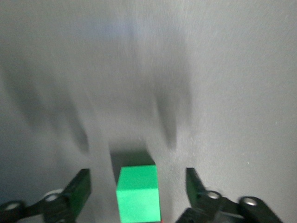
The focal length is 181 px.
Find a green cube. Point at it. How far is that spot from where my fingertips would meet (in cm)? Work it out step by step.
Where the fingertips would meet: at (138, 181), depth ~ 16.4 cm
Green cube: at (137, 193), depth ~ 14.4 cm
Forward = object depth - fingertip depth = 14.4 - 16.4 = -2.0 cm
Right of the fingertips ~ 0.0 cm
Down from the fingertips ~ 0.2 cm
Total distance = sqrt(forward**2 + right**2 + down**2) = sqrt((-2.0)**2 + 0.0**2 + 0.2**2) = 2.0 cm
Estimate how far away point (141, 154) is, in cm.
18.0
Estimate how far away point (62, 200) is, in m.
0.106
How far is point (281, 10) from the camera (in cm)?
14.6
